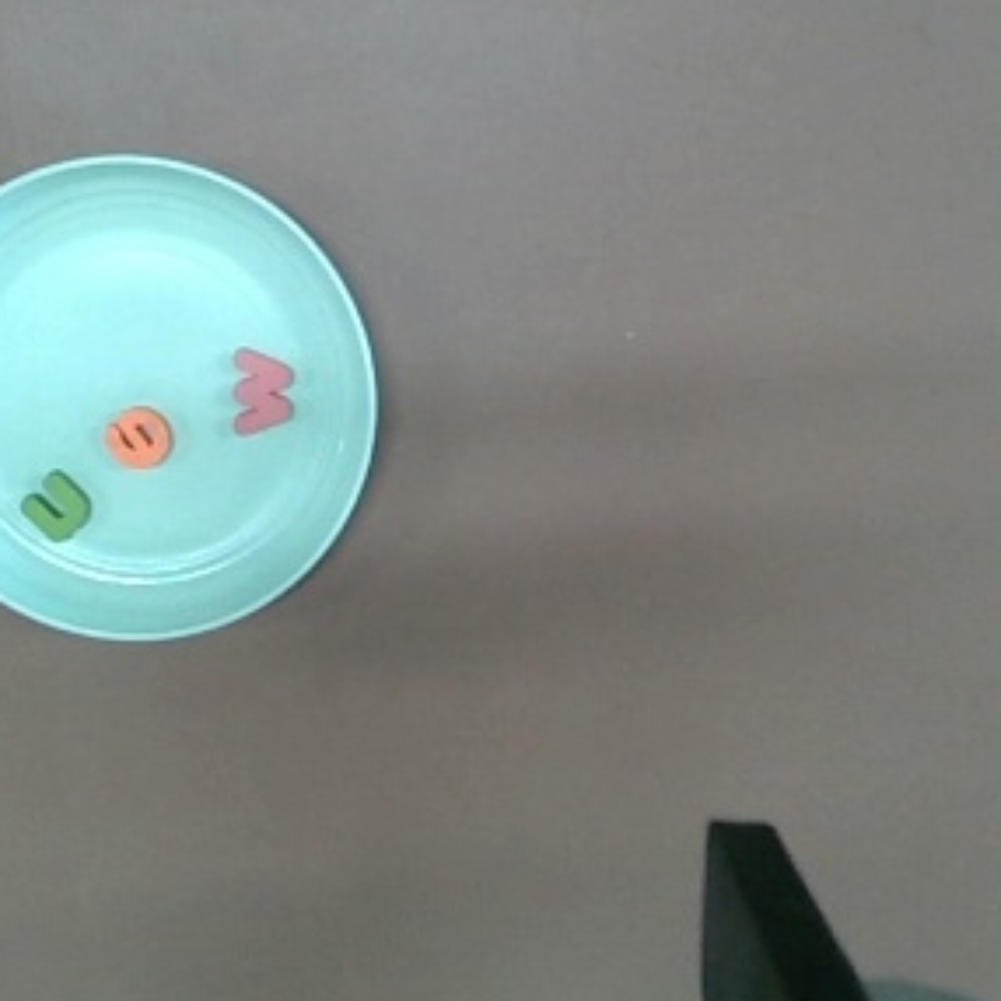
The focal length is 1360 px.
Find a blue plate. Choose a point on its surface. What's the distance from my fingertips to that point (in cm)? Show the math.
Where the fingertips would meet: at (318, 848), depth ≈ 16.4 cm
Blue plate: at (131, 369), depth ≈ 56.2 cm
Ahead = object depth - fingertip depth = 56.2 - 16.4 = 39.8 cm
Right of the fingertips ≈ -10.4 cm
Down from the fingertips ≈ -5.4 cm
Straight-line distance = sqrt(ahead^2 + right^2 + down^2) = sqrt(39.8^2 + (-10.4)^2 + (-5.4)^2) = 41.5 cm
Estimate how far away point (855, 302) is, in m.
0.561
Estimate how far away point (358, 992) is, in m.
0.608
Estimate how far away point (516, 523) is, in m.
0.576
